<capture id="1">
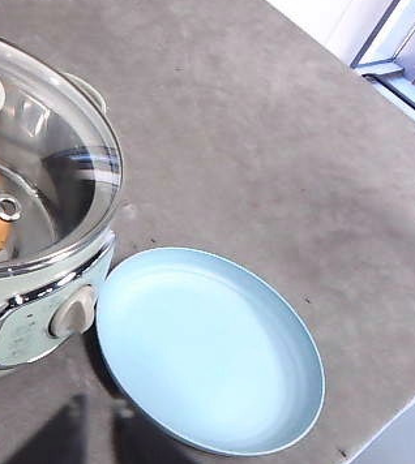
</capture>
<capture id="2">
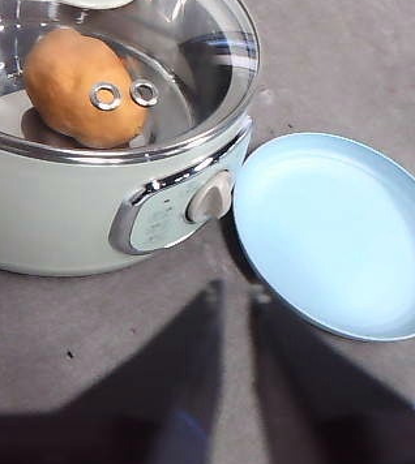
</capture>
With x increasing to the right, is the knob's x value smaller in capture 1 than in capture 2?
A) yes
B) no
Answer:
A
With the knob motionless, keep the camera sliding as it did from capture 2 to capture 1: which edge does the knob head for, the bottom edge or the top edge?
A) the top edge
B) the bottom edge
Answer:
B
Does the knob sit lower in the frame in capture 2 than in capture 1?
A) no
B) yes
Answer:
A
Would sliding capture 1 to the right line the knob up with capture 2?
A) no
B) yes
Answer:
B
